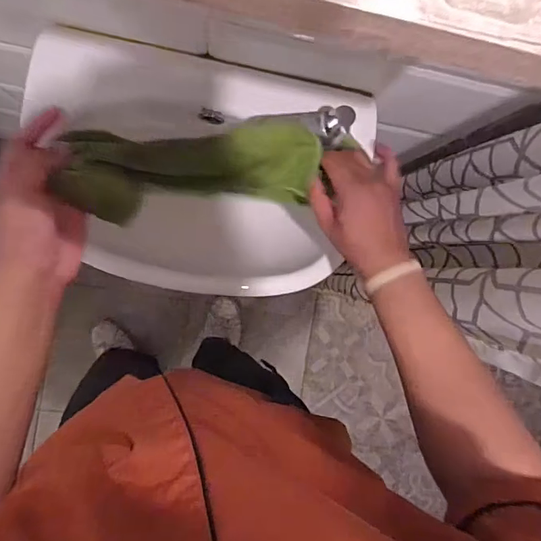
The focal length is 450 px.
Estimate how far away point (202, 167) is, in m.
0.408
